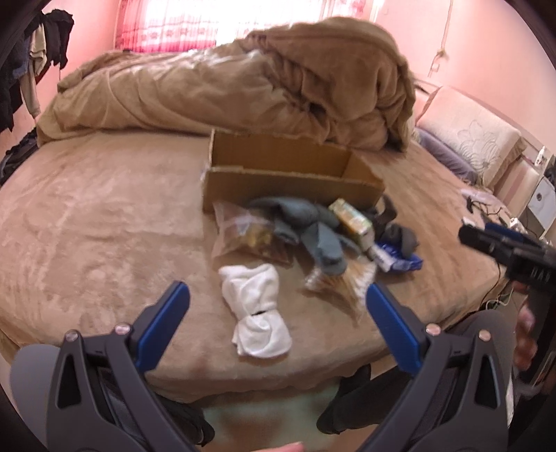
Prompt: I'm trying to figure out if the blue-white packet or the spot at <332, 80> is closer to the camera. Which? Answer in a sentence. It may not be in the frame, in which case answer "N/A".
Response: Comparing how far the blue-white packet and the spot at <332, 80> are from the camera, the nearer is the blue-white packet.

Prompt: Can you see a yellow-green carton?
Response: Yes.

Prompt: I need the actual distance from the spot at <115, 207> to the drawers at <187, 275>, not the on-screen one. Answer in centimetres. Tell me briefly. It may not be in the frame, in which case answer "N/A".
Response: N/A

Prompt: If you measured straight from the spot at <281, 237> to the spot at <198, 309> with a ruler, what would you get in centimetres? Answer in a sentence.
Response: In the real scene, the spot at <281, 237> and the spot at <198, 309> are separated by 10.9 cm, point to point.

Prompt: At which pixel can you see the heaped tan duvet, and how far away, in centimetres? It may not be in the frame, in which case answer "N/A".
Response: <261, 80>, 40.2 cm

Prompt: what depth is the spot at <407, 101> at
Answer in centimetres. Answer in a sentence.
Response: The spot at <407, 101> appears at a camera distance of 46.2 cm.

